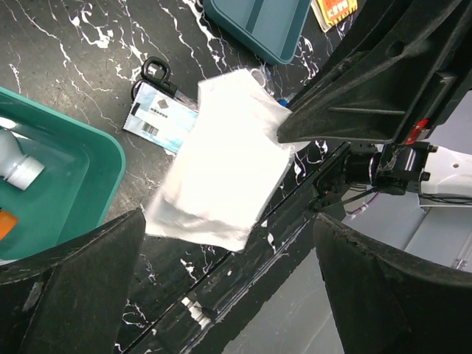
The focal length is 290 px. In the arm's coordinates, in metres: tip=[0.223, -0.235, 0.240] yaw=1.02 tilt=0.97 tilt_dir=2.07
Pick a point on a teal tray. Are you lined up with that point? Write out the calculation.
Teal tray: pixel (64, 204)
Going straight down, the gripper lands at: (212, 211)
Error right in the image ≈ -0.054 m
Error up in the image ≈ -0.019 m (measured in the arm's xy plane; from this camera angle, the point appears above the landing spot)
Image right, in the arm's axes = (cos(yaw), sin(yaw)) = (cos(1.02), sin(1.02)) = (0.523, 0.852)
Image up, in the arm's axes = (-sin(yaw), cos(yaw)) = (-0.852, 0.523)
Move = error right × image right + error up × image up = -0.054 × (0.523, 0.852) + (-0.019) × (-0.852, 0.523) = (-0.012, -0.056) m
Target = tip + move = (0.223, -0.235) + (-0.012, -0.056) = (0.211, -0.291) m
Length of the move = √((-0.012)² + (-0.056)²) = 0.057 m
Lined up (within 0.02 m)? 0.057 ≥ 0.02, so no
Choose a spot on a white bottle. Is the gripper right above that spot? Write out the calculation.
White bottle: pixel (20, 169)
Going straight down, the gripper lands at: (212, 211)
Error right in the image ≈ -0.090 m
Error up in the image ≈ 0.020 m
Image right, in the arm's axes = (cos(yaw), sin(yaw)) = (cos(1.02), sin(1.02)) = (0.523, 0.852)
Image up, in the arm's axes = (-sin(yaw), cos(yaw)) = (-0.852, 0.523)
Move = error right × image right + error up × image up = -0.090 × (0.523, 0.852) + 0.020 × (-0.852, 0.523) = (-0.064, -0.066) m
Target = tip + move = (0.223, -0.235) + (-0.064, -0.066) = (0.159, -0.301) m
Length of the move = √((-0.064)² + (-0.066)²) = 0.092 m
Lined up (within 0.02 m)? 0.092 ≥ 0.02, so no
